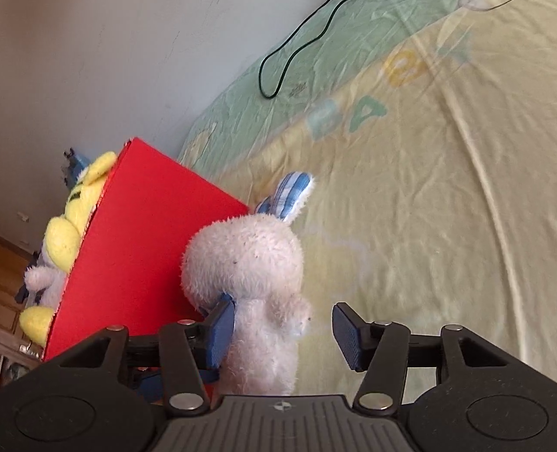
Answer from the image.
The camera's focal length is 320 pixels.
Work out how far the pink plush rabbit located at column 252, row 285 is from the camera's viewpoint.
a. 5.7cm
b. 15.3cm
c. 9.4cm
b
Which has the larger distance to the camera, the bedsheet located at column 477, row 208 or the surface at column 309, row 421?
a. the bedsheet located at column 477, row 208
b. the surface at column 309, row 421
a
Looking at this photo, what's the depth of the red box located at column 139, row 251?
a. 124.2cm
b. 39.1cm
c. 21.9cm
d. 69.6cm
c
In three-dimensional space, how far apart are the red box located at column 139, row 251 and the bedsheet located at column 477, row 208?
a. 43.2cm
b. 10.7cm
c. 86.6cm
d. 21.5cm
d
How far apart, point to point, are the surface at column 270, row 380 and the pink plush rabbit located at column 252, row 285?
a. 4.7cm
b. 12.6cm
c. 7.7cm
a
